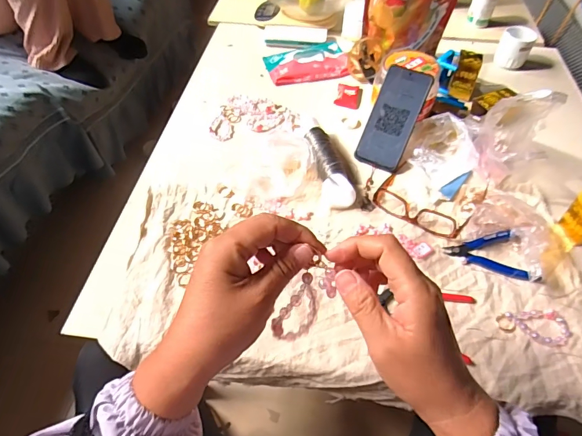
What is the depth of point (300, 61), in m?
0.823
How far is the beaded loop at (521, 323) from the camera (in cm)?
48.0
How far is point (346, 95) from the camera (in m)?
0.761
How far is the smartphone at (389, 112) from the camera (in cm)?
64.0
